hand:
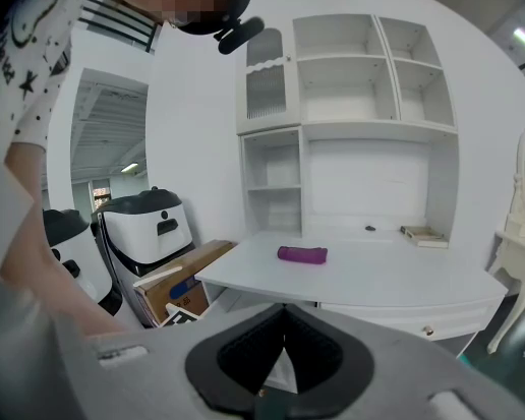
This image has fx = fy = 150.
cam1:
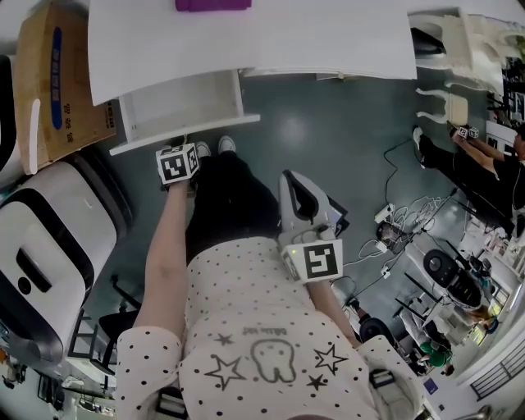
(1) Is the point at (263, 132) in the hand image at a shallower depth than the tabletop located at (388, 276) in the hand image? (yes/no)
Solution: No.
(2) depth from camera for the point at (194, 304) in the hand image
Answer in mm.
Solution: Approx. 689 mm.
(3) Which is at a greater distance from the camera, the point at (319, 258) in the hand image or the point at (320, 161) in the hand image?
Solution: The point at (320, 161) in the hand image.
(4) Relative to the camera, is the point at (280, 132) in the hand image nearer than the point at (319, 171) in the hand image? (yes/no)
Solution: Yes.
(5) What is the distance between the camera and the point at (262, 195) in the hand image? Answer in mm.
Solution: Approx. 858 mm.
